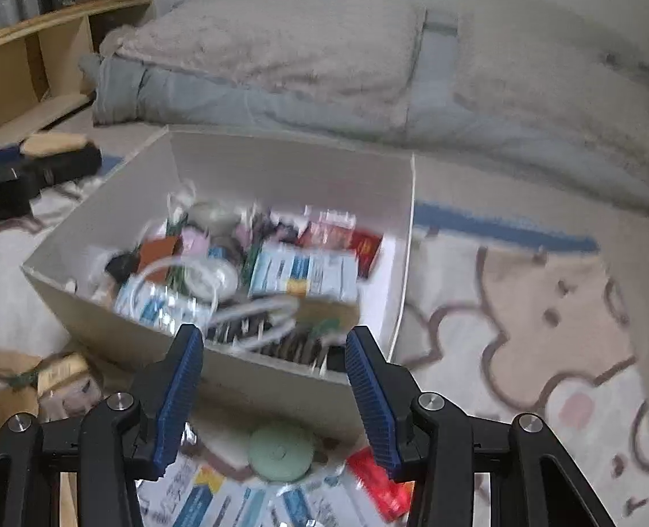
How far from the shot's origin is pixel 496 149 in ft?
2.100

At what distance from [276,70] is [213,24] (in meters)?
0.210

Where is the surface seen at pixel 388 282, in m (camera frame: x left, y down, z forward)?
(-0.070, 0.021, 0.383)

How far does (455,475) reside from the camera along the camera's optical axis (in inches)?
2.09

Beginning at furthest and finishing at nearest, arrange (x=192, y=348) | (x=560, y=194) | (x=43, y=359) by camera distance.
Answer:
(x=560, y=194) > (x=43, y=359) > (x=192, y=348)

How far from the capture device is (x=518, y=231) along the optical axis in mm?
476

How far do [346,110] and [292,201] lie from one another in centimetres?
32.8

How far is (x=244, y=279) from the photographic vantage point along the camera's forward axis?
0.332 metres

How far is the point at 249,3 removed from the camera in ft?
2.365

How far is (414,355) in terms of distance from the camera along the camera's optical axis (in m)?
0.321

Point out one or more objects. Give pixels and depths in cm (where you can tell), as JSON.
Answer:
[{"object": "green disc", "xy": [280, 452], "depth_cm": 24.9}, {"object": "cloth", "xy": [531, 337], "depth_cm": 34.1}, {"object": "red wrapper", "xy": [379, 480]}, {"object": "block", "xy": [55, 145]}]

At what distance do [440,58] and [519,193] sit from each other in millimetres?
419

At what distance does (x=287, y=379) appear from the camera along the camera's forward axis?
19.5cm

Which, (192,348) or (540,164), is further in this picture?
(540,164)

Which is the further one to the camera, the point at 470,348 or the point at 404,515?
the point at 470,348

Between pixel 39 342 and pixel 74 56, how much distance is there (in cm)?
93.5

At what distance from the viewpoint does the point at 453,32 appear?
77.3 centimetres

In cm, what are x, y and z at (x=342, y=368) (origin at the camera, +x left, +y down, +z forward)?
(-1.6, 8.8, 28.9)
